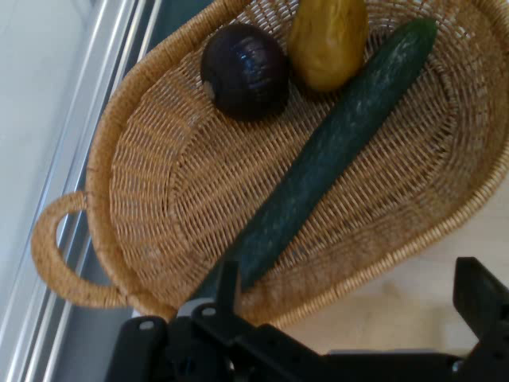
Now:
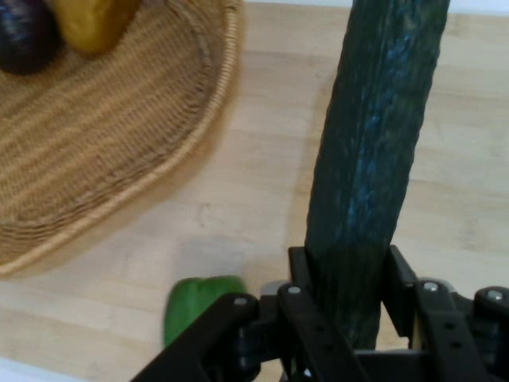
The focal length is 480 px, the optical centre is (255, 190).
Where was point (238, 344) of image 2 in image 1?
moved
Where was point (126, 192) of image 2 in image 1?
[404, 250]
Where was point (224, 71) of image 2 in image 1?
out of view
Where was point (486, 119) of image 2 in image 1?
out of view
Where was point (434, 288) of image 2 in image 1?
out of view
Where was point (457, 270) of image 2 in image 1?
out of view
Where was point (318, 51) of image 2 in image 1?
out of view
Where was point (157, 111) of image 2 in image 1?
[395, 157]
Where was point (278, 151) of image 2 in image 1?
out of view
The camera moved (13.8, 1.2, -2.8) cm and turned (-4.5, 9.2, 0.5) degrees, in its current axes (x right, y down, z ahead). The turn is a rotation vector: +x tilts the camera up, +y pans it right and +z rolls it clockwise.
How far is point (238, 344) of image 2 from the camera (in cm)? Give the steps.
In image 1: it moved, so can't triangulate
Depth ≈ 12.7 cm
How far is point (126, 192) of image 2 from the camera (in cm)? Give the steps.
In image 1: (404, 250)
Lens distortion: small
Corrected for the turn = (404, 250) rotated by (4.5, -9.2, -0.5) degrees = (322, 210)
Shift in x = 322 − 126 = 196 px
Pixels from centre = 322 − 255 = 67 px
Depth = (focal length × move right − pixels from centre × move ahead) ÷ shift = (480 × 13.8 − 67 × (-2.8)) ÷ 196 = (6624 − (-187.6)) ÷ 196 = 6811.6 ÷ 196 = 34.8 cm
